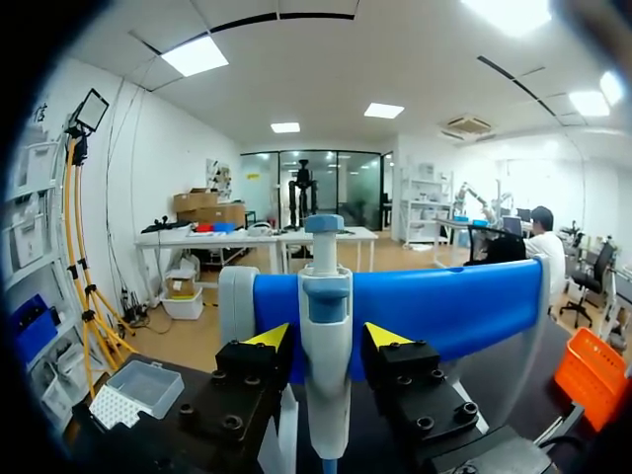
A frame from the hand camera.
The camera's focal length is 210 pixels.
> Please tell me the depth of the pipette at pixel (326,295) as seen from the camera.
About 8 centimeters
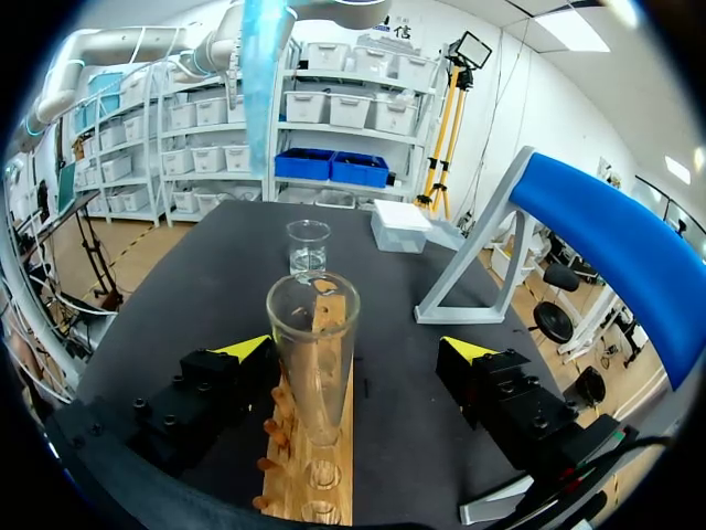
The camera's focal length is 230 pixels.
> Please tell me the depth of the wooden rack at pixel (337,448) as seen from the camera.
About 11 centimeters
